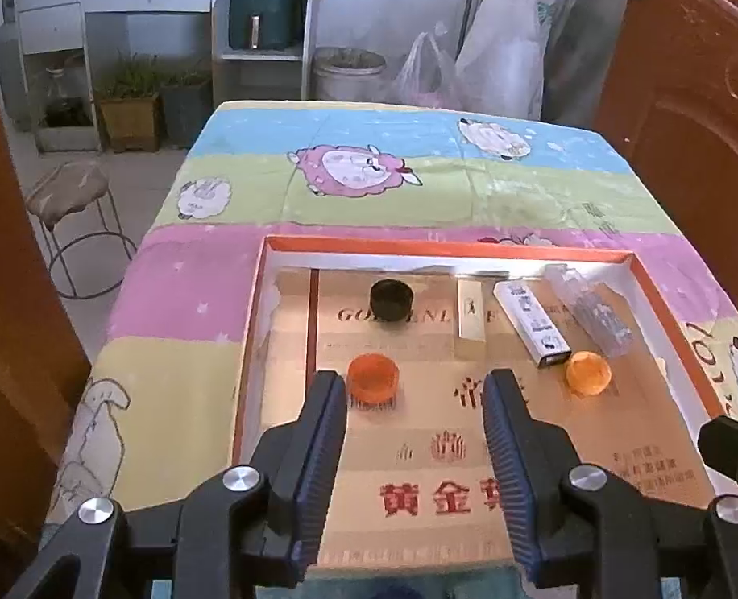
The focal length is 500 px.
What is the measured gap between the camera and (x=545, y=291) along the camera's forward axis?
1.230ft

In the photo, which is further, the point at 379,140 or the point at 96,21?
the point at 96,21

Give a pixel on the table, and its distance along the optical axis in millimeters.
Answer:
(156, 402), 274 millimeters

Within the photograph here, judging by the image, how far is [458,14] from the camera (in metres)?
1.78

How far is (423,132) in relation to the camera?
56.6 cm

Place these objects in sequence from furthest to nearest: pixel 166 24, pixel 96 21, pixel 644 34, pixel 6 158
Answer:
pixel 166 24 → pixel 96 21 → pixel 644 34 → pixel 6 158

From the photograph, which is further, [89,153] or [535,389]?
[89,153]

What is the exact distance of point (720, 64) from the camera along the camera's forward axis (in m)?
0.60

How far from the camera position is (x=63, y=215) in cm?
102.8

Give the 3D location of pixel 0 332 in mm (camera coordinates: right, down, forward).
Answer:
(-181, 21, 193)

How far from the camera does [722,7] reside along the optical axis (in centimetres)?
56.4

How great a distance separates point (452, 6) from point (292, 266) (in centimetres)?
185.9

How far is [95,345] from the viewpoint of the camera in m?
1.10

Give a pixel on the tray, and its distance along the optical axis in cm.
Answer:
(250, 337), 29.3 cm

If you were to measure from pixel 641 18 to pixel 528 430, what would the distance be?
3.498 feet

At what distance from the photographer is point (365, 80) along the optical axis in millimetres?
1653

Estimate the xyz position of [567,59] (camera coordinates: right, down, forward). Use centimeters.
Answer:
(65.1, -79.6, 140.9)

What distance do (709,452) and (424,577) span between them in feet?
0.49

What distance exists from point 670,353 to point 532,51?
1.25 metres
